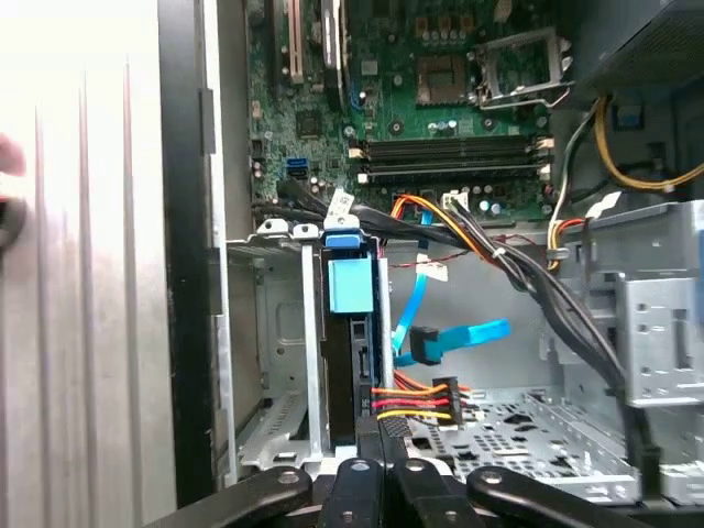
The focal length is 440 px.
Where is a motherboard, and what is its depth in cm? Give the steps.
Position in the image: (382, 99)
Opposite edges: (250, 112), (549, 112)
Span in pixels = 549 - 250 = 299 px
Physical span: about 24.3 cm
Distance from the camera = focal length * physical span / span in pixels = 440 * 24.3 / 299 = 35.8 cm
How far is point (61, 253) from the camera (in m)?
0.38
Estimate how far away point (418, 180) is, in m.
0.35
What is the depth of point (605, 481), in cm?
19.8
